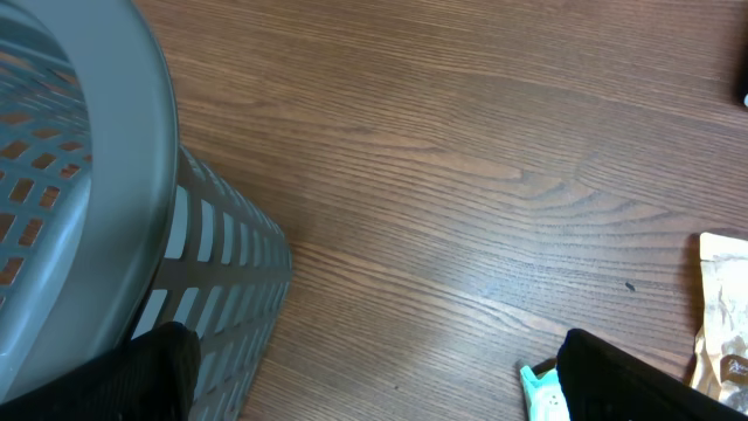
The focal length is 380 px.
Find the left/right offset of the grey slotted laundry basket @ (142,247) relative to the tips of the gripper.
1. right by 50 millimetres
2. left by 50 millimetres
2
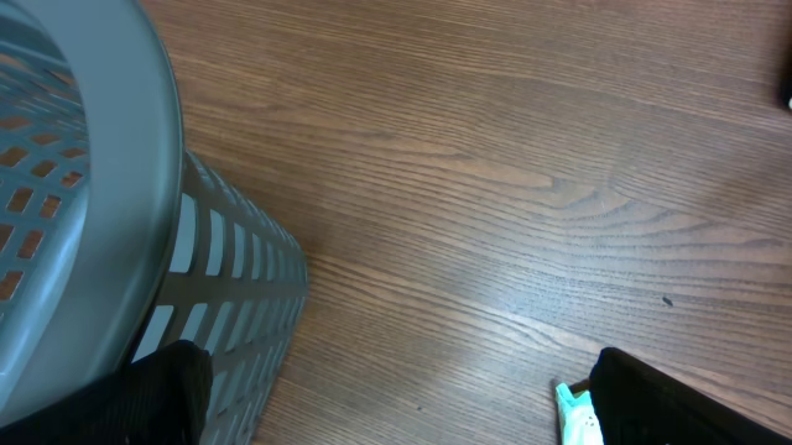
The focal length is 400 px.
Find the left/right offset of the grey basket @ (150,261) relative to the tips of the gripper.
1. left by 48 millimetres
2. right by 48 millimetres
1
